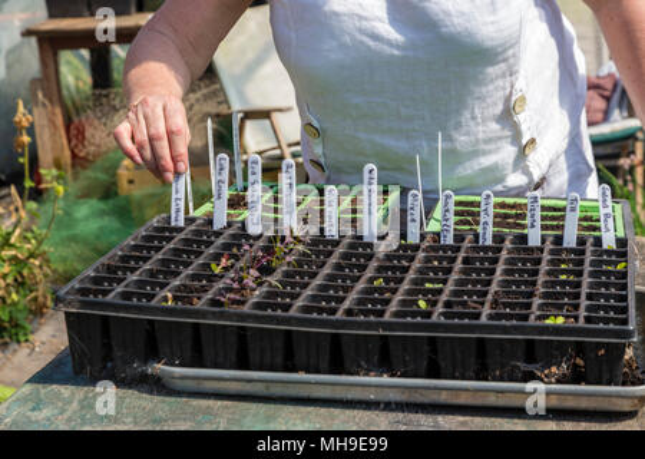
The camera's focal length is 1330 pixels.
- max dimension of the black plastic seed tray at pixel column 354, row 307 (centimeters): 54
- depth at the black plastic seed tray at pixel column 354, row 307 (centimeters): 124
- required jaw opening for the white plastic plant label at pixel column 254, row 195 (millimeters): 15
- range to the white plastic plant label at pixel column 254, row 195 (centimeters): 142
